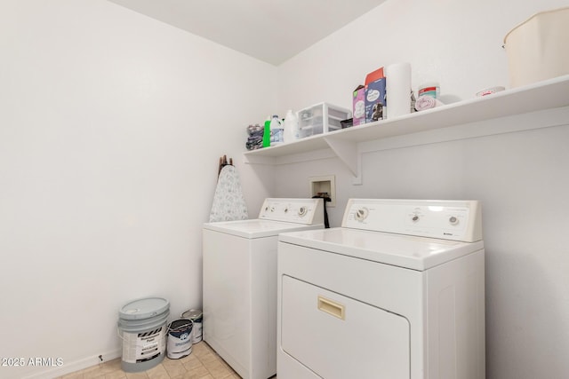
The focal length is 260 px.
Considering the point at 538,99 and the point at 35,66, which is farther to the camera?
the point at 35,66

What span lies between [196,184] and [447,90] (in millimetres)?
1855

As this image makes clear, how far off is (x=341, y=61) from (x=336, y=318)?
72.5 inches

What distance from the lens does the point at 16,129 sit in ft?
4.85

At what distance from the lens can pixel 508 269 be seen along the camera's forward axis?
1200 mm

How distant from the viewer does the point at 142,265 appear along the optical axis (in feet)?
6.12

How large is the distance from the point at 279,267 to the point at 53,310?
1.44 meters

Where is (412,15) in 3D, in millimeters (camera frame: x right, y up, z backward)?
(789, 1077, -1580)

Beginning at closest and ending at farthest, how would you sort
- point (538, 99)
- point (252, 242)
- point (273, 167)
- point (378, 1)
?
point (538, 99)
point (252, 242)
point (378, 1)
point (273, 167)

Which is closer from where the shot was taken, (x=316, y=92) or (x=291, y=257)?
(x=291, y=257)

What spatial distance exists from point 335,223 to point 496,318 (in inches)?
41.7

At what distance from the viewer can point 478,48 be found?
130 centimetres

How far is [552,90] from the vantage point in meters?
0.92

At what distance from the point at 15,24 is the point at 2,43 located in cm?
14

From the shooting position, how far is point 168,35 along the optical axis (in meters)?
2.02

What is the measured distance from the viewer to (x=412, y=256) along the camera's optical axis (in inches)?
32.7

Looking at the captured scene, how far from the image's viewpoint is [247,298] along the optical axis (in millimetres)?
1475

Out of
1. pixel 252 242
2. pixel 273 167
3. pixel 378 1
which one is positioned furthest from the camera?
pixel 273 167

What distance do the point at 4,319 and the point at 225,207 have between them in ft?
4.67

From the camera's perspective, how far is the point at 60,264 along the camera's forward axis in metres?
1.58

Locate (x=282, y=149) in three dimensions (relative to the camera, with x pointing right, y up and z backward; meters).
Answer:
(-0.02, 0.34, -2.17)

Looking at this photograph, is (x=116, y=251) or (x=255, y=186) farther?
(x=255, y=186)

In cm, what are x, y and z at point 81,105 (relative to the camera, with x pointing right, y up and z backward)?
(-133, 55, -167)
